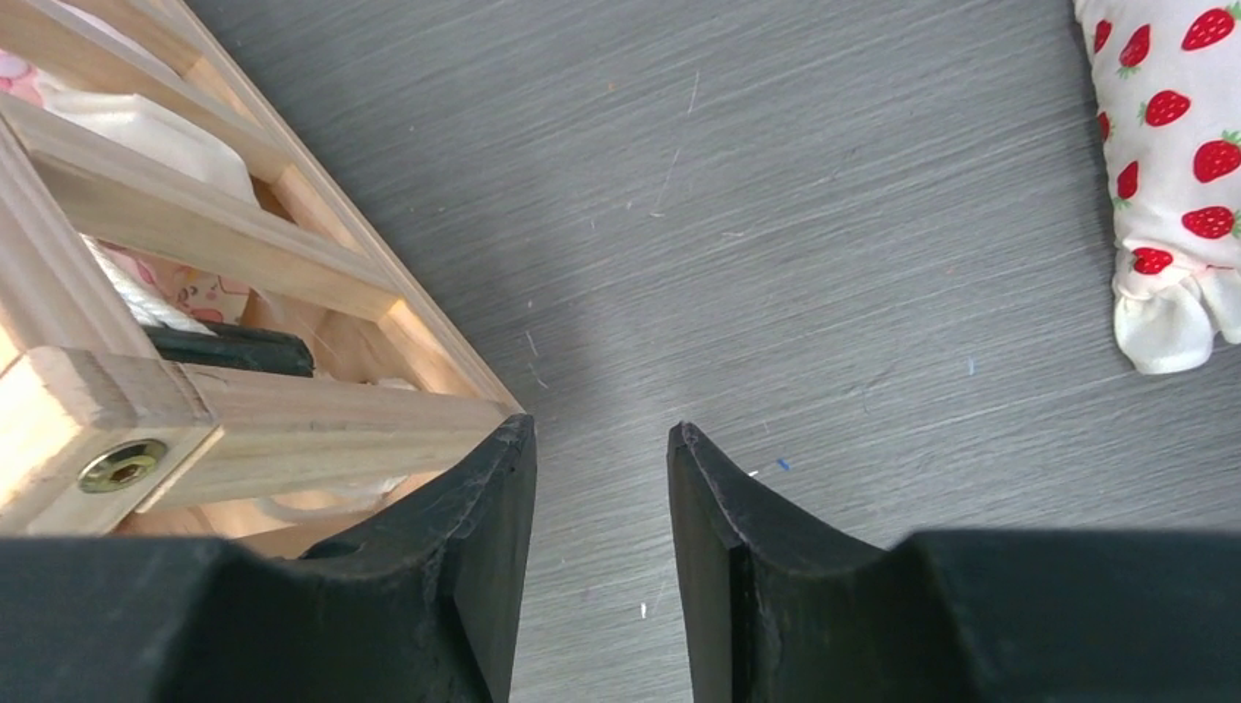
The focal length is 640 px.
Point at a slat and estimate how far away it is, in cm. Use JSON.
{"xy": [135, 204], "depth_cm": 16.6}
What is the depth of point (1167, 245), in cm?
29.7
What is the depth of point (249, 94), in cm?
33.5
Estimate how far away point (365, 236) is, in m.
0.307
